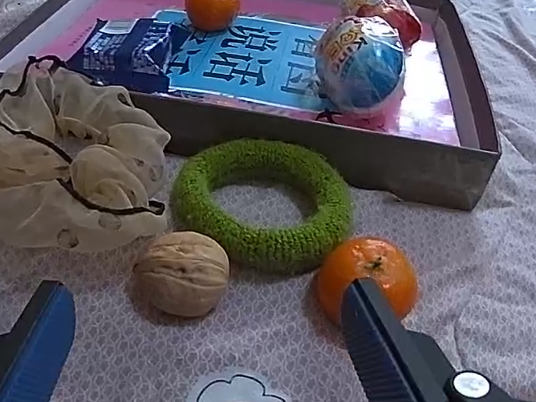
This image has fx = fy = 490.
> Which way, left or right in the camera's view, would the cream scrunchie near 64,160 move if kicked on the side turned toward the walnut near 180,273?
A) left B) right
A
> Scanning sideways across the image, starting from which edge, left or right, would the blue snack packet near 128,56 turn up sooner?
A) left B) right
A
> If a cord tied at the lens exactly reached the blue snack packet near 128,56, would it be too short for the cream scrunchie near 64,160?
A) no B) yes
A
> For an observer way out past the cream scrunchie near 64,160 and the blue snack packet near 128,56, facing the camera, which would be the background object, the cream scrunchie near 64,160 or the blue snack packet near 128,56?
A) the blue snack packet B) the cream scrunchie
B
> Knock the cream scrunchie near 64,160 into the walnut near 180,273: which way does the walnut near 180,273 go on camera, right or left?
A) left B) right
B
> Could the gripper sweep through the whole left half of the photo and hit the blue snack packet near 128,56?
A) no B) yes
B
